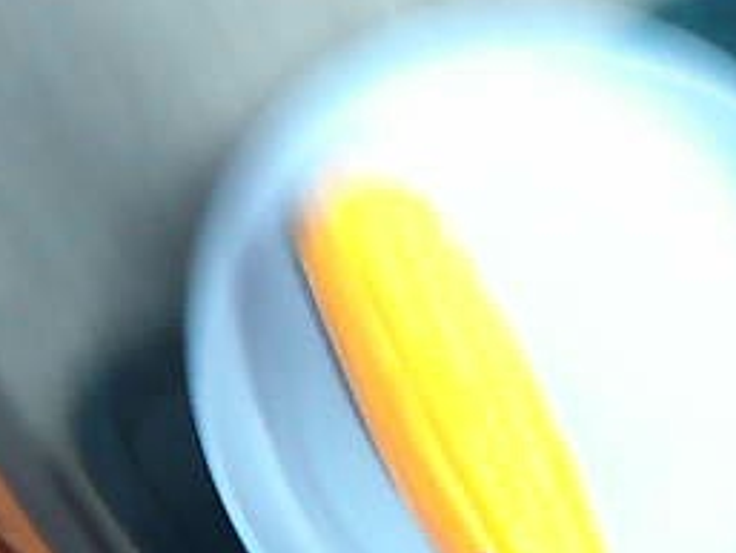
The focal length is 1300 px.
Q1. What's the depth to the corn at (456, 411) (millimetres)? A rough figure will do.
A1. 332 mm

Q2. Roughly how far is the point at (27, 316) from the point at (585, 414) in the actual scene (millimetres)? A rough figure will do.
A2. 168 mm

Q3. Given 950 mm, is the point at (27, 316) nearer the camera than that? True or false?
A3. true

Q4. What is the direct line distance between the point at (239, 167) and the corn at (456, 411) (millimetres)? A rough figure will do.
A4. 125 mm

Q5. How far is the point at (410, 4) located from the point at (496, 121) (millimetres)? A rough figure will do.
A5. 55 mm

